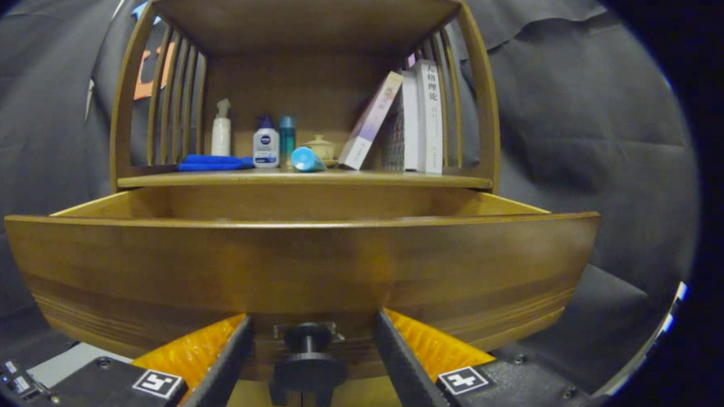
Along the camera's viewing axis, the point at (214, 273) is 122 mm out.
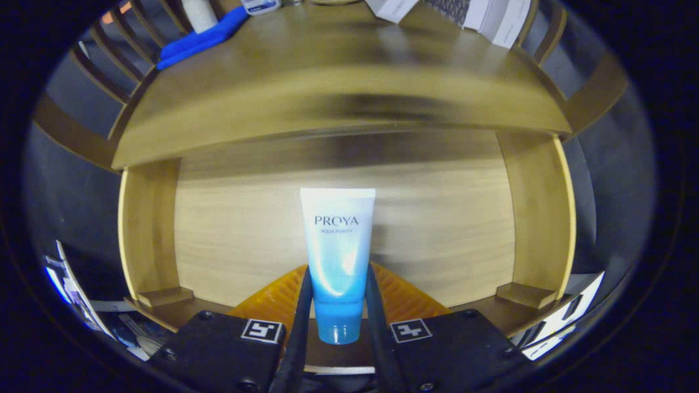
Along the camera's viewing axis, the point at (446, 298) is 194 mm out.
